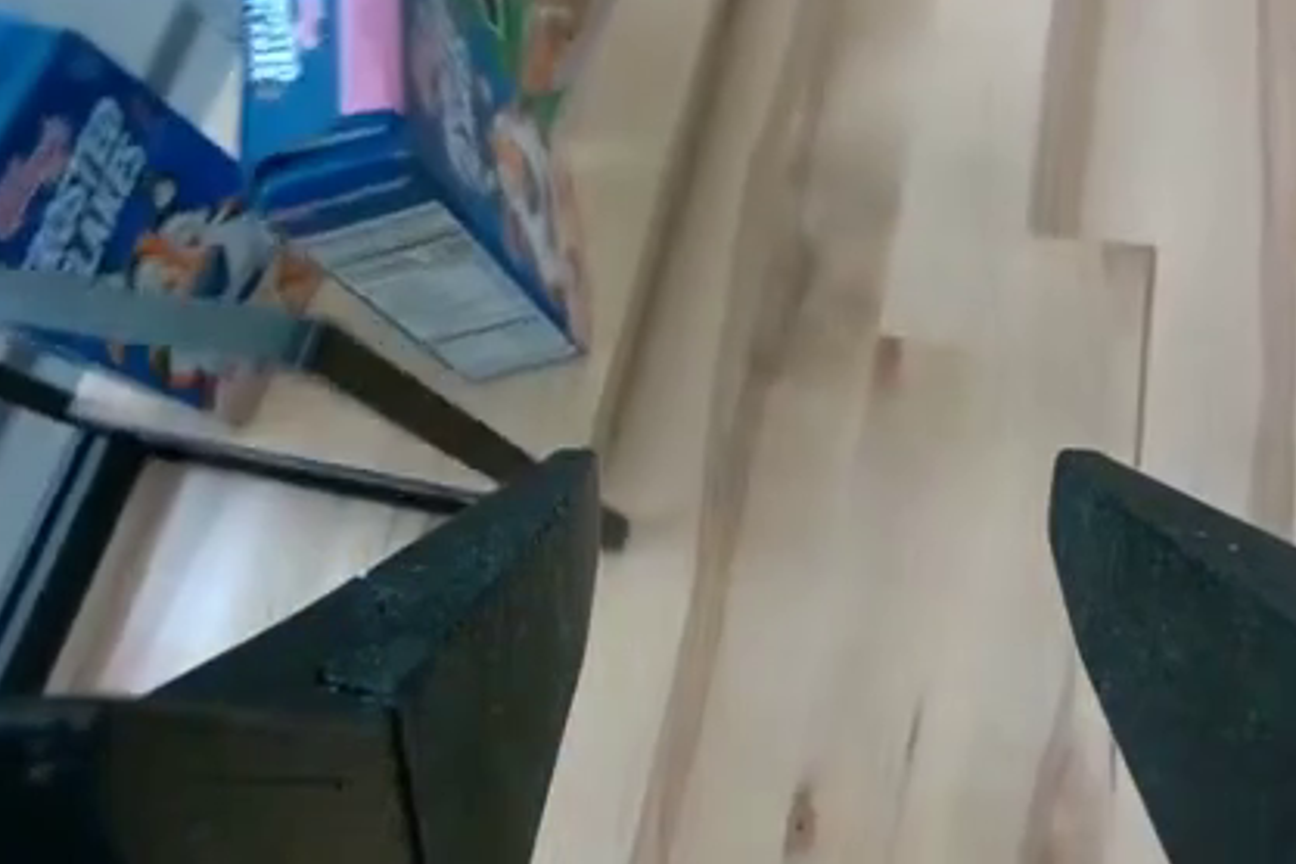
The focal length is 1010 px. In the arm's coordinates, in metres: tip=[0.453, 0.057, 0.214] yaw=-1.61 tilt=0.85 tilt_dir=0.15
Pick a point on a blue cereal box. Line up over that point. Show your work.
Blue cereal box: pixel (399, 156)
Going straight down, the gripper lands at: (927, 713)
Gap right in the image ≈ -0.094 m
Gap up in the image ≈ 0.095 m
Image right, in the arm's axes = (cos(yaw), sin(yaw)) = (cos(-1.61), sin(-1.61)) = (-0.039, -0.999)
Image up, in the arm's axes = (-sin(yaw), cos(yaw)) = (0.999, -0.039)
Move = gap right · image right + gap up · image up = -0.094 · (-0.039, -0.999) + 0.095 · (0.999, -0.039) = (0.099, 0.090) m
New position = tip + move = (0.453, 0.057) + (0.099, 0.090) = (0.552, 0.147) m
Distance to move = √(0.099² + 0.090²) = 0.134 m
Lined up already (within 0.02 m)? 0.134 ≥ 0.02, so no
